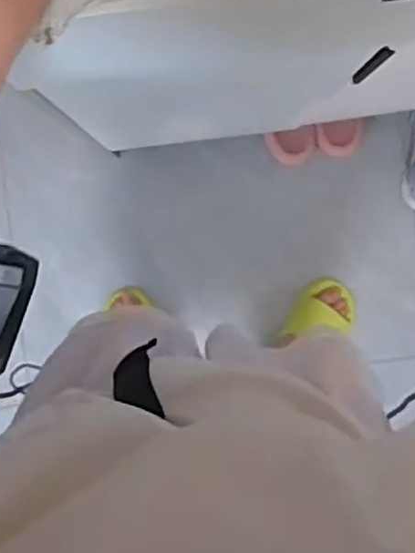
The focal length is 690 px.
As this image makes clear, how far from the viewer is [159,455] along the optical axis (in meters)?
0.358

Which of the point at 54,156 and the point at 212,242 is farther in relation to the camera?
the point at 212,242

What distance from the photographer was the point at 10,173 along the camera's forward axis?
127.0 centimetres

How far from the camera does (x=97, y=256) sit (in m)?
1.398

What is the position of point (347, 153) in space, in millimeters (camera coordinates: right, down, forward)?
(281, -253, 1406)

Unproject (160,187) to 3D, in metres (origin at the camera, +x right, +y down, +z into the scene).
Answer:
(-0.096, -0.185, 1.404)

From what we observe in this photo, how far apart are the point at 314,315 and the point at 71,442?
39.72 inches

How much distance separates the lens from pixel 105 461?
346 mm

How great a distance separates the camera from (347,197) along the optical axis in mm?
1439

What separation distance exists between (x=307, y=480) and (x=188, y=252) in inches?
43.47

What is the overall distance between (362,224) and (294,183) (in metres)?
0.163

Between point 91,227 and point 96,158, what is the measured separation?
0.140 m

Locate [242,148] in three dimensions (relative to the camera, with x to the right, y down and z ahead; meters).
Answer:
(0.070, -0.264, 1.409)

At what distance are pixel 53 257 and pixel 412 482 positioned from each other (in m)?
1.057

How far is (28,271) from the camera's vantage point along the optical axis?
34.7 centimetres

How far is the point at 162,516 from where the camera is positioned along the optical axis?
309 mm

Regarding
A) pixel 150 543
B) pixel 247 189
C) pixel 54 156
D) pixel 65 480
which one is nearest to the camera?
pixel 150 543

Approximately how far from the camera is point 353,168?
4.655 feet

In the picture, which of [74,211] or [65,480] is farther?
[74,211]

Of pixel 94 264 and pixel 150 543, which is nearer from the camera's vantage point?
pixel 150 543

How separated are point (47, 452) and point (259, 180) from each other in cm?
113.5

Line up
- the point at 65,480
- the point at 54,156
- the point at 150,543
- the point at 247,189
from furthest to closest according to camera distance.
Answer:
the point at 247,189 → the point at 54,156 → the point at 65,480 → the point at 150,543

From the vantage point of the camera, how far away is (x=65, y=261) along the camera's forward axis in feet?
4.510
